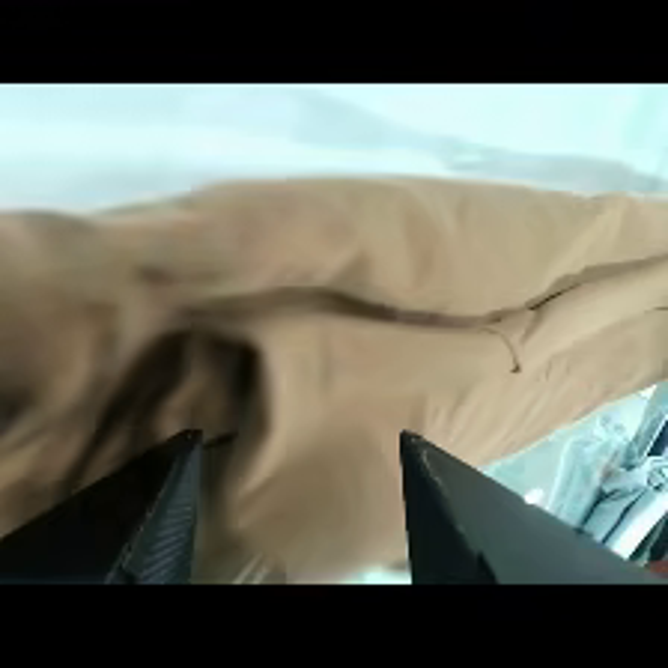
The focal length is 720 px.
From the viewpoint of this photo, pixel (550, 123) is 29.7 cm away.
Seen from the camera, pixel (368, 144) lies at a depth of 22.1 cm.
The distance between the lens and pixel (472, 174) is 27.5 cm.
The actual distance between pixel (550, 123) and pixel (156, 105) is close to 19.4 cm.
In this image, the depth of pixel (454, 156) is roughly 25.9 cm.
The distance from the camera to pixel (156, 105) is 16.2 cm.
